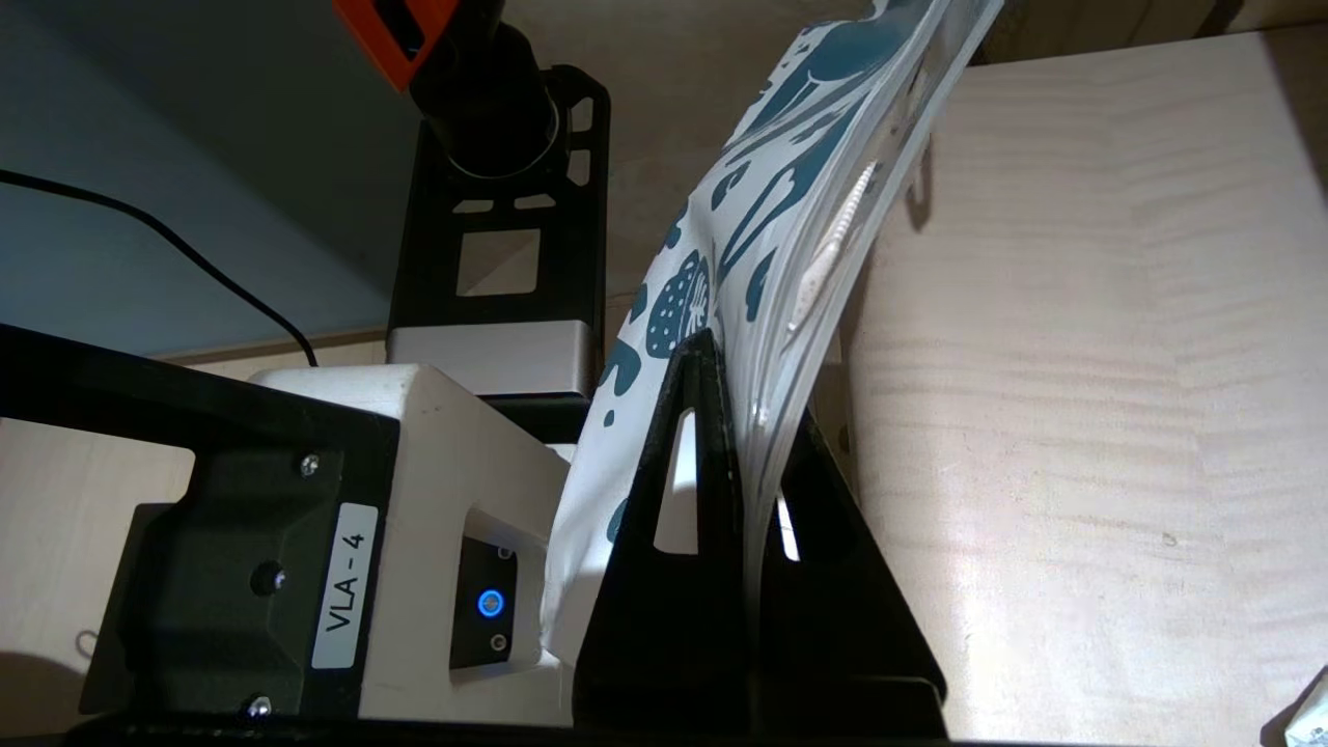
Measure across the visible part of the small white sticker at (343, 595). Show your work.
Real size ≈ 4.0 cm
Edges: (331, 668), (360, 505)
Apparent size = √((360 − 331)² + (668 − 505)²) = 166 px
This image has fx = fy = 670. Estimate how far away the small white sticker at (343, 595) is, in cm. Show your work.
Distance = focal length × real size / apparent size = 670 × 4.0 / 166 = 16.1 cm
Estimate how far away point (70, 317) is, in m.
1.166
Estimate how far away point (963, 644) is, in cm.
26.3
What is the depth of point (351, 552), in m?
0.172
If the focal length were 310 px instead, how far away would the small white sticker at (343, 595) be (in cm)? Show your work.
Distance = focal length × real size / apparent size = 310 × 4.0 / 166 = 7.5 cm
